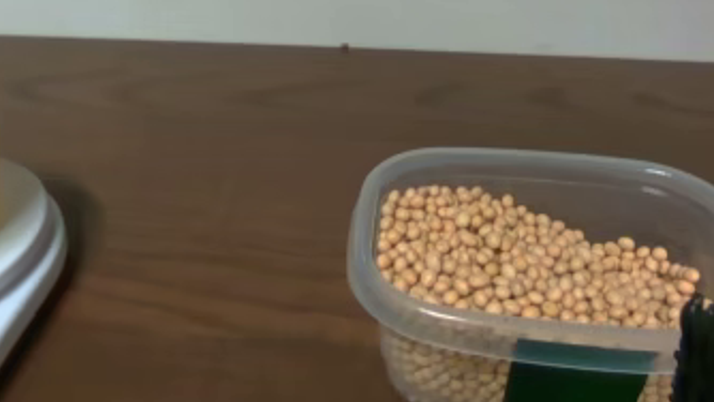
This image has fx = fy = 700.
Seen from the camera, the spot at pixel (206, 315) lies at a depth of 34.4 centimeters.
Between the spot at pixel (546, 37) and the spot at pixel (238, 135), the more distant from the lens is the spot at pixel (546, 37).
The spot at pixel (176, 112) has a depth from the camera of 51.5 centimeters.
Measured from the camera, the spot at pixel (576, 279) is 29.7 centimeters away.
